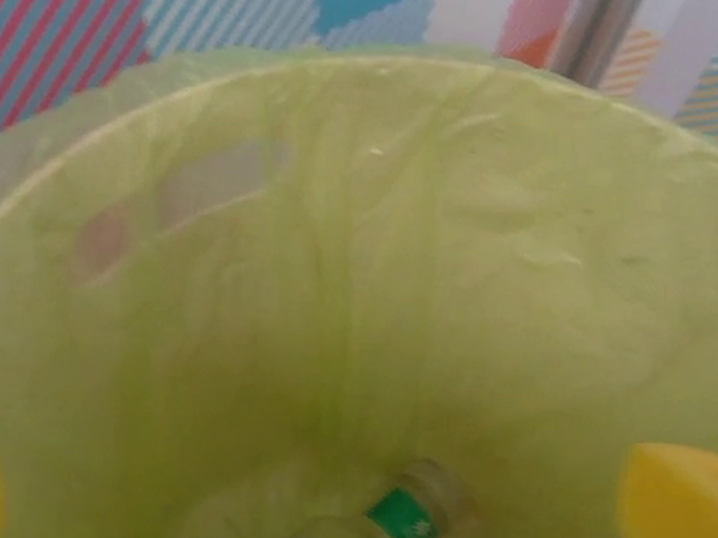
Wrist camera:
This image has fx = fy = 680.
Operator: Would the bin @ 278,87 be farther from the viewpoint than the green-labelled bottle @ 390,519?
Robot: Nope.
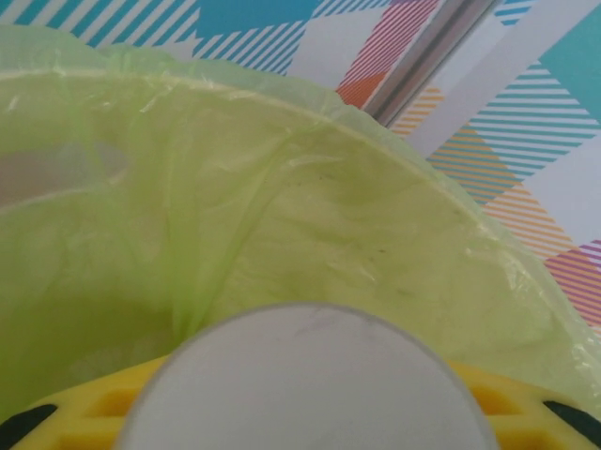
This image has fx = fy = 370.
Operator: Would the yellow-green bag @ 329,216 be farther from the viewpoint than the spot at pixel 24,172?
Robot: Yep.
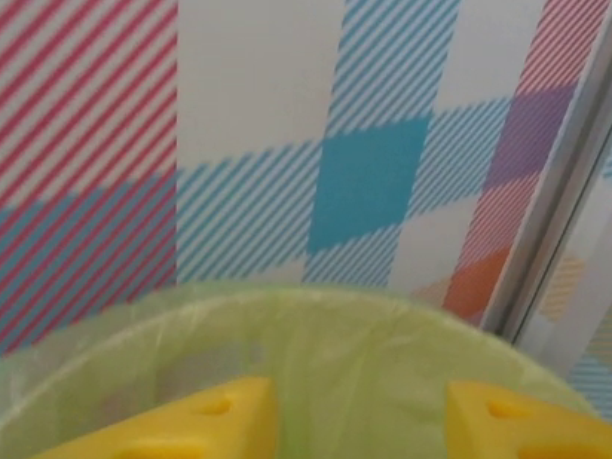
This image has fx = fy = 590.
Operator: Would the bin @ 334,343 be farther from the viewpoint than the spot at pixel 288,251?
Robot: Nope.
